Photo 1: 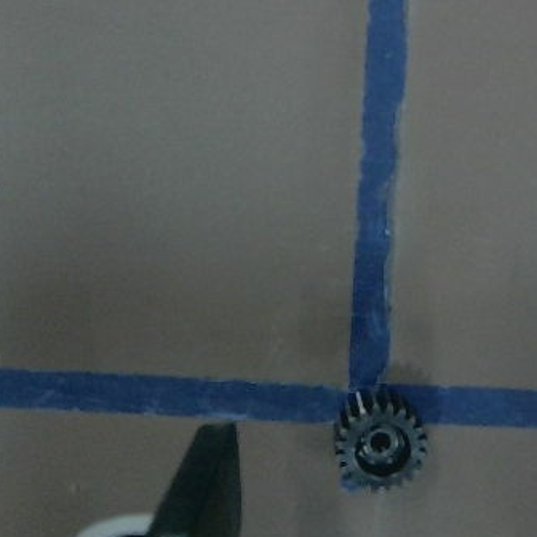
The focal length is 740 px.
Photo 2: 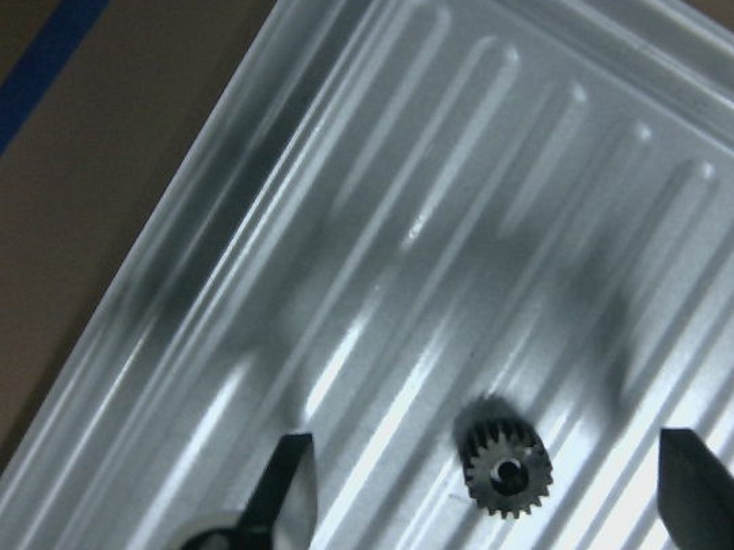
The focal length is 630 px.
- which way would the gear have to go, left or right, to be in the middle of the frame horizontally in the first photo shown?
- Left.
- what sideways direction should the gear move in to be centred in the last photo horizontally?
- Left.
